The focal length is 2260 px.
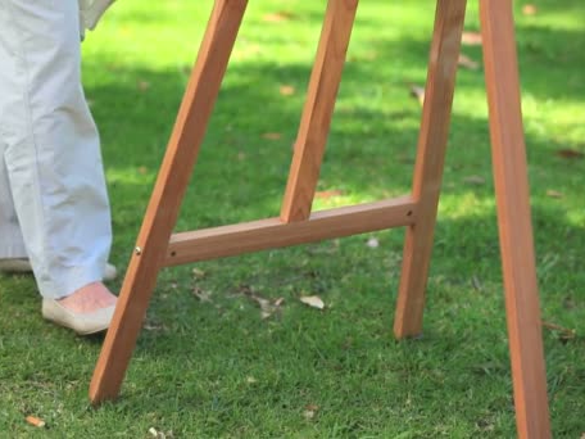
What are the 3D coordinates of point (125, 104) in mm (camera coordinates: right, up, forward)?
(-643, 441, 8655)

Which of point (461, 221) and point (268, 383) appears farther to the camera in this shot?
point (461, 221)

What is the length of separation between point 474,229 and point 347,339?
1.43 m

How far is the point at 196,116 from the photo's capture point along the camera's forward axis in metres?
4.28

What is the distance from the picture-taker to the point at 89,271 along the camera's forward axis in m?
5.36

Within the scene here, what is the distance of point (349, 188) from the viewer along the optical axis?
733 centimetres

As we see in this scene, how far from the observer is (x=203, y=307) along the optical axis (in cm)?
570

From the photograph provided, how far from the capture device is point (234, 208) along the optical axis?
697 centimetres

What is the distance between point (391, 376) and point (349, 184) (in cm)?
237

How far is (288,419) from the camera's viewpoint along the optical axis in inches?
184

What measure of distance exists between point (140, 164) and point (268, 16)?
361 centimetres

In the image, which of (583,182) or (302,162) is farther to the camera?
(583,182)

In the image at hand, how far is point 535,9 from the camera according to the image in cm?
1191

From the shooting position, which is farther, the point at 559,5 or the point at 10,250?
the point at 559,5

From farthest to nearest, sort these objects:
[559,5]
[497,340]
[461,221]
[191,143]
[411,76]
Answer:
[559,5] > [411,76] > [461,221] > [497,340] > [191,143]

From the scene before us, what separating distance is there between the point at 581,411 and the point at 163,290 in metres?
1.46

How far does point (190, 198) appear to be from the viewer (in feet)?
23.3

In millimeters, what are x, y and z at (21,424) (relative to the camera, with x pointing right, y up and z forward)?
(-548, -414, 4551)

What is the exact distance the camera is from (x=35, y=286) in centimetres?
585

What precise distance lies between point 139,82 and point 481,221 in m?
2.59

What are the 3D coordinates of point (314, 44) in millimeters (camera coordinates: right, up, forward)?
(101, 791, 10190)

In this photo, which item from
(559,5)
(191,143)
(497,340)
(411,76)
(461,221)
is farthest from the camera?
(559,5)

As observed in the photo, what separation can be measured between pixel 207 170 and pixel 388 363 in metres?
2.47
